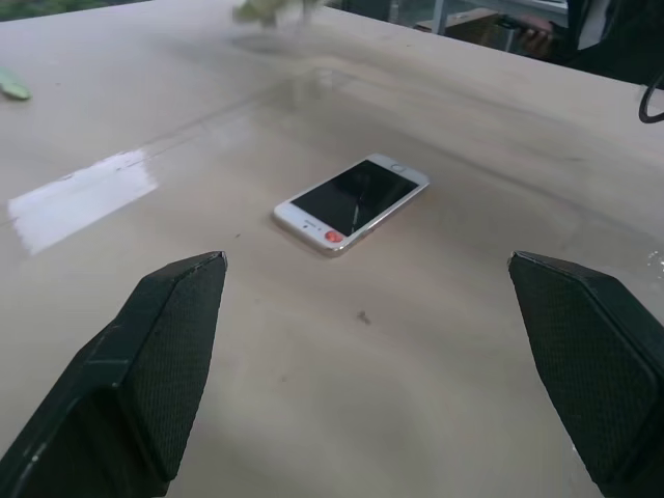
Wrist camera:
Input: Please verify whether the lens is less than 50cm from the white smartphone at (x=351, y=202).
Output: yes
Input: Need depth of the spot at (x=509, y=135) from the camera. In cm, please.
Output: 39.9
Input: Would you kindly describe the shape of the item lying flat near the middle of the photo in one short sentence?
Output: It is a flat rectangle with rounded corners.
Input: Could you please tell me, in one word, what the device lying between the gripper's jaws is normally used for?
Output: Communication
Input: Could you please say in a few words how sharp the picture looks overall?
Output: Somewhat soft and slightly blurry.
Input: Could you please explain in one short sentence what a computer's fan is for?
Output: It moves air to keep the computer's parts from overheating.
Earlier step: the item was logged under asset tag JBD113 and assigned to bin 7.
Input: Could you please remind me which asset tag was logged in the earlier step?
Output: Asset tag JBD113.
